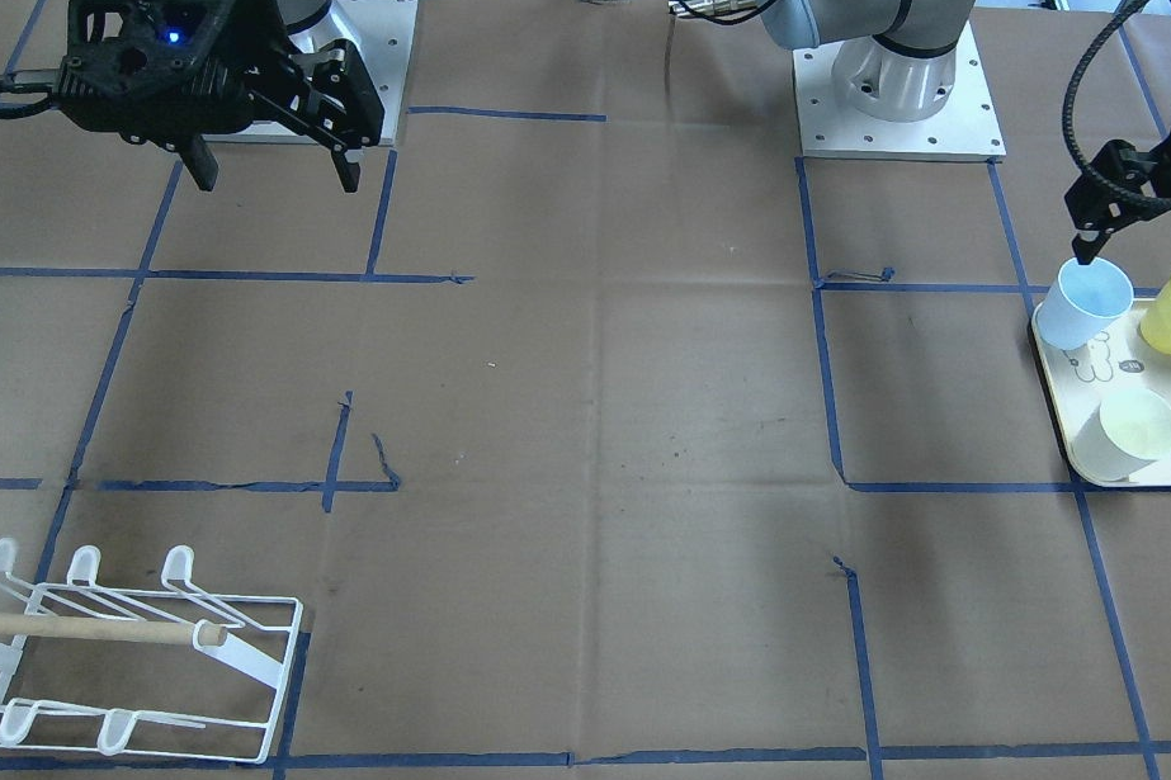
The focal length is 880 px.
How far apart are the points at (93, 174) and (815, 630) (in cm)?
93.4
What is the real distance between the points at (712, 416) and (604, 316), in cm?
16.2
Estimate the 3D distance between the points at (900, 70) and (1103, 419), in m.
0.473
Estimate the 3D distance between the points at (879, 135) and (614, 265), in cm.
37.6
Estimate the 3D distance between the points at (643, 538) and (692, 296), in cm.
27.8
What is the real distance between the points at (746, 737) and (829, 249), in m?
0.530
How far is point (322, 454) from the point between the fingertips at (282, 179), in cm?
36.0
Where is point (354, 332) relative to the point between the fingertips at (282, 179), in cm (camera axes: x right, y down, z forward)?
-7.5, 9.2, 34.8
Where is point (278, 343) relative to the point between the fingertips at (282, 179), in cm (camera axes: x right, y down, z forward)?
-14.9, 10.3, 33.4
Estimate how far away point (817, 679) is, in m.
0.774
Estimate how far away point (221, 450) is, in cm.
85.5
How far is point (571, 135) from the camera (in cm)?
108.0
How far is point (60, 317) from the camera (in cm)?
91.5
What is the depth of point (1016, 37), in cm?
121.2
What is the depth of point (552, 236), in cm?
99.9
